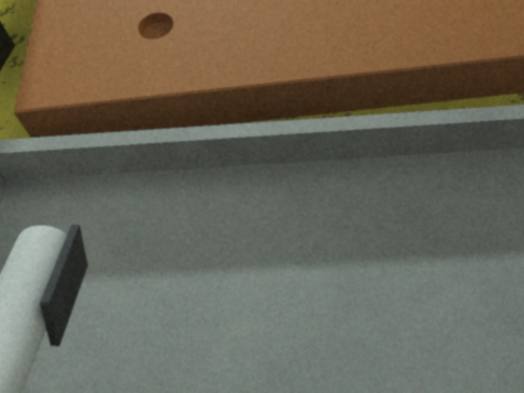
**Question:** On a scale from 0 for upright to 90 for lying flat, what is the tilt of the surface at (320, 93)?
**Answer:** Roughly 0 deg

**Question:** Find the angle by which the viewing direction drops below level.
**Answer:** Roughly 58 deg

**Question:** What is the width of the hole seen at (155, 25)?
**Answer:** Roughly 0.010 m

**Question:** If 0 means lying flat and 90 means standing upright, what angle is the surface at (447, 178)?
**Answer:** Roughly 0 deg

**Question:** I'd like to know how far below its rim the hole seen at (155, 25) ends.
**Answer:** Roughly 0.004 m

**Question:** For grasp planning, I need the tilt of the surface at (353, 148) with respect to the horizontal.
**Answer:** Roughly 90 deg

